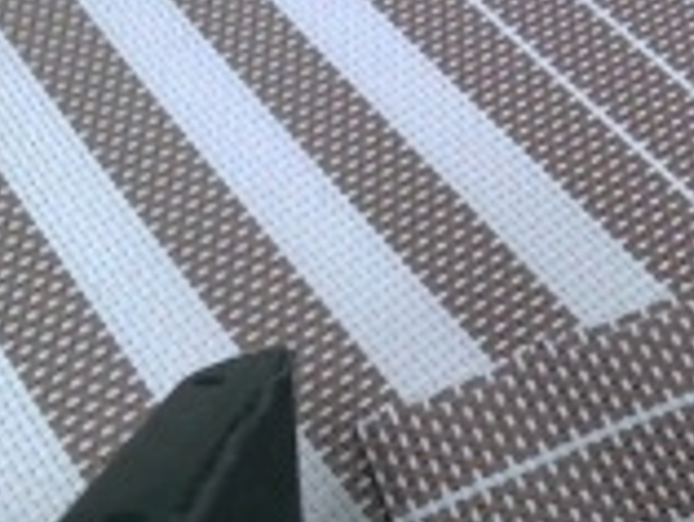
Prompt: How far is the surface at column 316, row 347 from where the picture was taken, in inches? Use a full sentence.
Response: The surface at column 316, row 347 sits 4.7 inches from the camera.

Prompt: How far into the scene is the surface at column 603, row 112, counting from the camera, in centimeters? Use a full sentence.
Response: From where the picture was taken, the surface at column 603, row 112 is about 13.2 centimeters away.

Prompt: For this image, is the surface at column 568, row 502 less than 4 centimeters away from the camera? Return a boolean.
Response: False

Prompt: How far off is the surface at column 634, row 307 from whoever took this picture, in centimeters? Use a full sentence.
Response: In this image, the depth of the surface at column 634, row 307 is roughly 11.5 centimeters.

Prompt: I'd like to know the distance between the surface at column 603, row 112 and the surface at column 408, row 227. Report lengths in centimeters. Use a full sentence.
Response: Measured point to point, the surface at column 603, row 112 and the surface at column 408, row 227 are 3.2 centimeters apart.

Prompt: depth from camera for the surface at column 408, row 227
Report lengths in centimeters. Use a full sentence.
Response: The z-distance from the camera to the surface at column 408, row 227 is 12.6 centimeters.

